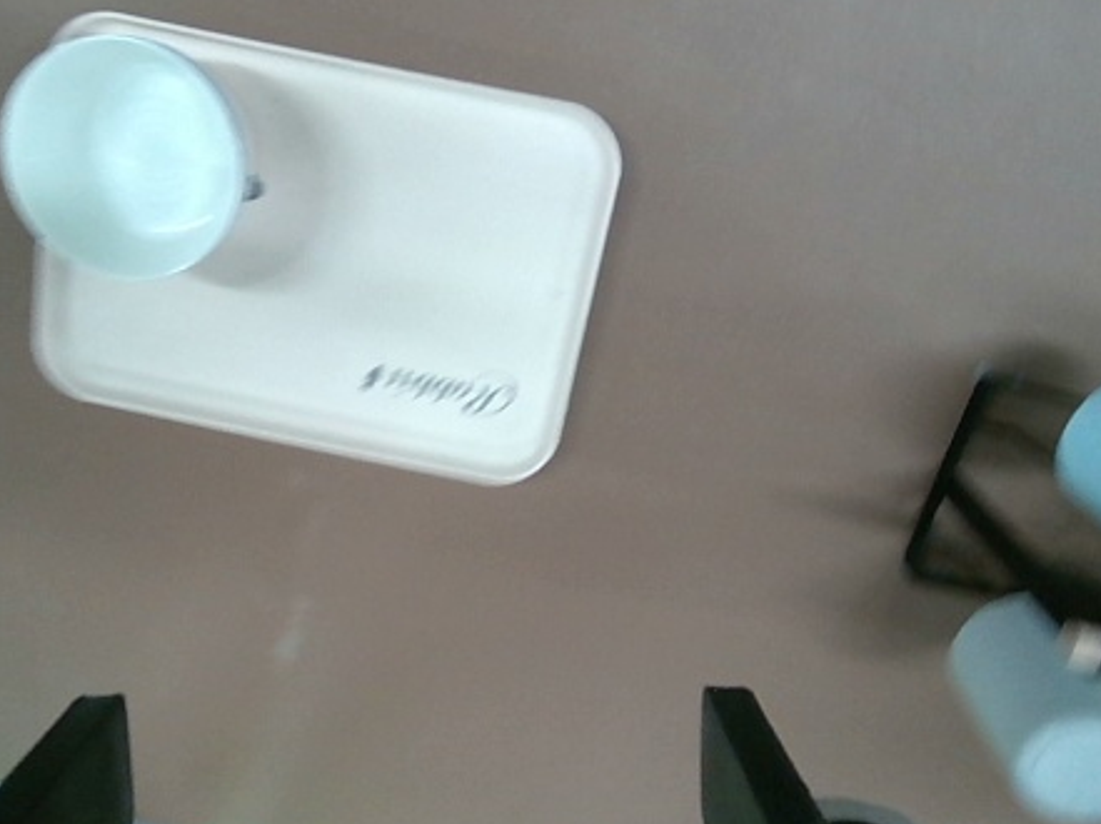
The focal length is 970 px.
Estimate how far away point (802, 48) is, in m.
0.49
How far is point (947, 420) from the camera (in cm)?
55.3
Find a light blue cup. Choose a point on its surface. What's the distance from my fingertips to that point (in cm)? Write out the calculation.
Where the fingertips would meet: at (421, 708), depth: about 16.4 cm
Light blue cup: at (121, 158), depth: about 51.1 cm
Ahead = object depth - fingertip depth = 51.1 - 16.4 = 34.7 cm
Right of the fingertips: about -18.1 cm
Down from the fingertips: about -16.0 cm
Straight-line distance = sqrt(ahead^2 + right^2 + down^2) = sqrt(34.7^2 + (-18.1)^2 + (-16.0)^2) = 42.3 cm
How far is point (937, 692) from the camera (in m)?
0.61
